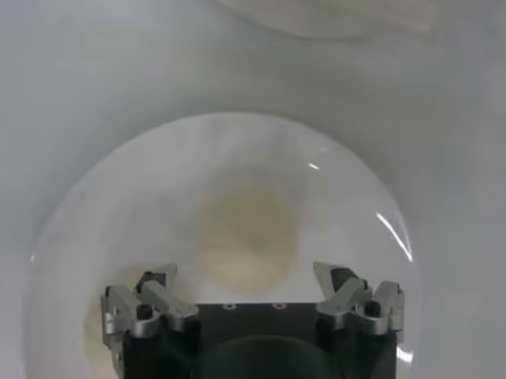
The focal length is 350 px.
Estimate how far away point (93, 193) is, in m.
0.253
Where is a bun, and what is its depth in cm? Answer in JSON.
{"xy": [247, 238], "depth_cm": 28.1}
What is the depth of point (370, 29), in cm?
29.5
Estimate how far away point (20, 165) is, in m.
0.257
